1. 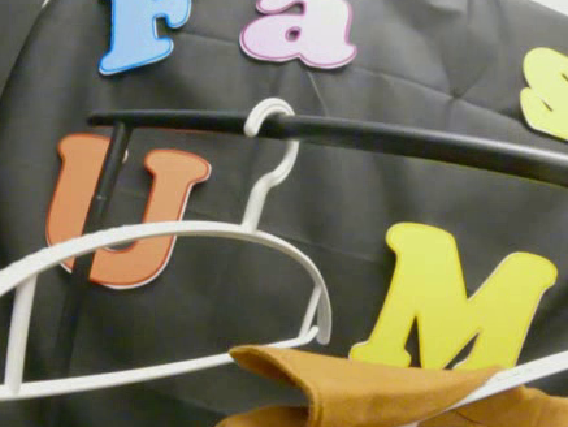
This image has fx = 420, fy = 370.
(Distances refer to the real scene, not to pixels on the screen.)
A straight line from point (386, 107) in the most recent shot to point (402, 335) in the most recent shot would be 43 cm long.
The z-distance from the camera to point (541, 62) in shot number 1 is 67 cm.
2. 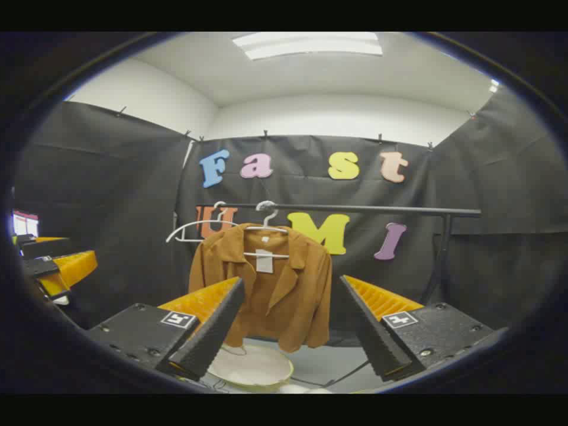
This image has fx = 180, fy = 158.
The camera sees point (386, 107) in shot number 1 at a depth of 69 cm.
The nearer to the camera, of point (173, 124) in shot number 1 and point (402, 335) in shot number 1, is point (173, 124) in shot number 1.
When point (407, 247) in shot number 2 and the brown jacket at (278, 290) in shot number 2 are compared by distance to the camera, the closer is the brown jacket at (278, 290) in shot number 2.
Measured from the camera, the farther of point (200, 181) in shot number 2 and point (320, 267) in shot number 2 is point (200, 181) in shot number 2.
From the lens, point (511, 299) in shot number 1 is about 61 cm away.
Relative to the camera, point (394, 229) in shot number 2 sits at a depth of 89 cm.
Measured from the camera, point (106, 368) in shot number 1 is 65 cm away.
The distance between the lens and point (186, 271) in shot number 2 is 100 cm.
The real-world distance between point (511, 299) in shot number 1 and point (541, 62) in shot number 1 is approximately 53 cm.
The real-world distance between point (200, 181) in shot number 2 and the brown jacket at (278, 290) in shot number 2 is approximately 103 cm.
